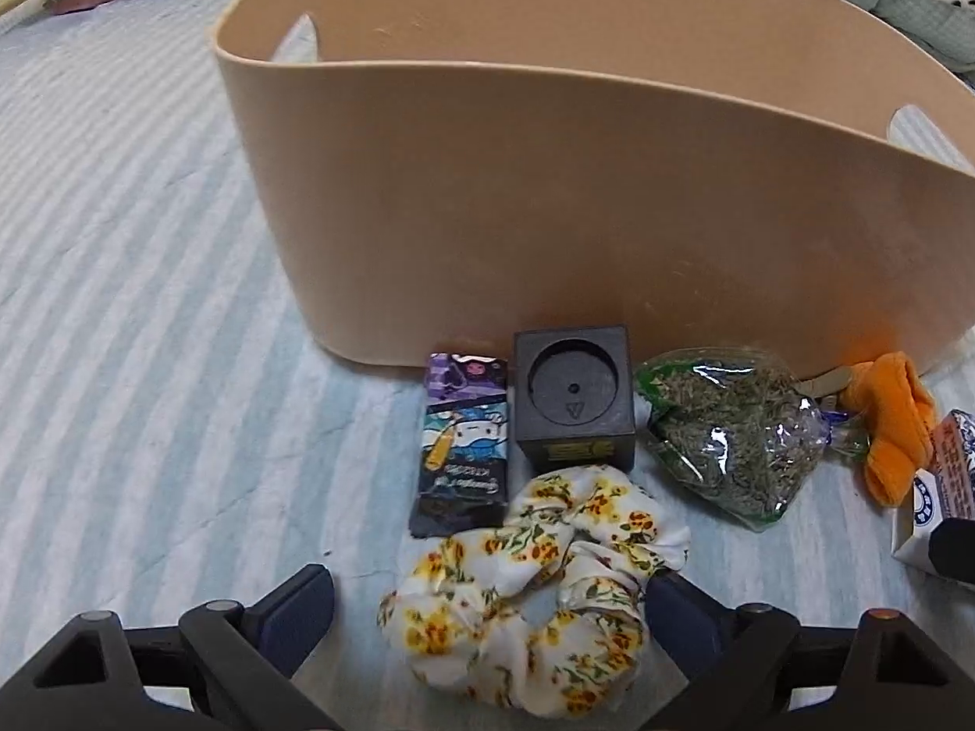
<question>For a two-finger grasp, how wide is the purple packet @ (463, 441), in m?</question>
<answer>0.024 meters</answer>
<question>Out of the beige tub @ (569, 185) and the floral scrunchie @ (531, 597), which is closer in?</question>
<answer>The beige tub</answer>
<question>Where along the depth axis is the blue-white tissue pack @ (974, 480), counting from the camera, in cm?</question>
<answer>14.4 centimeters</answer>
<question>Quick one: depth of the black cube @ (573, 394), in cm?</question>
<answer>15.5 centimeters</answer>
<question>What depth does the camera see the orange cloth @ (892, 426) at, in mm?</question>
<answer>160 millimeters</answer>
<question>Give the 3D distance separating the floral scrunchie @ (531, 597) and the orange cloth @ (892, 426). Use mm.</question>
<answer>131 millimeters</answer>
